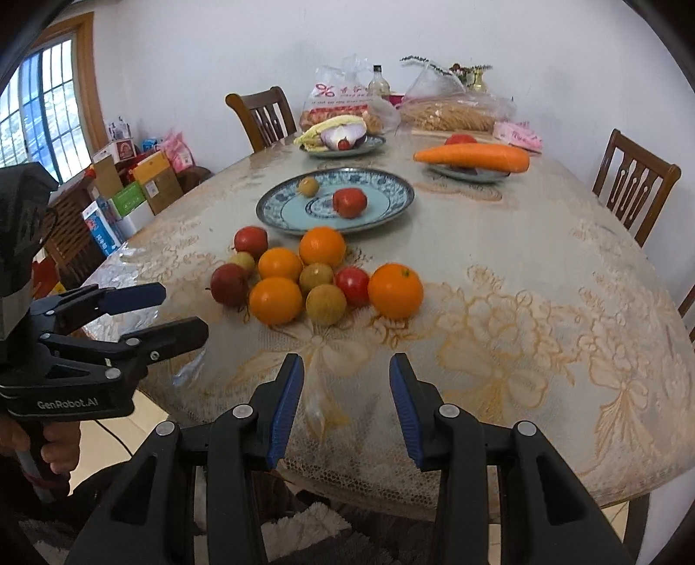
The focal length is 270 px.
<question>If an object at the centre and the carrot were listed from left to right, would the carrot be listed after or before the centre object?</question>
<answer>after</answer>
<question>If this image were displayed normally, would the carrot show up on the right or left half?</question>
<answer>right</answer>
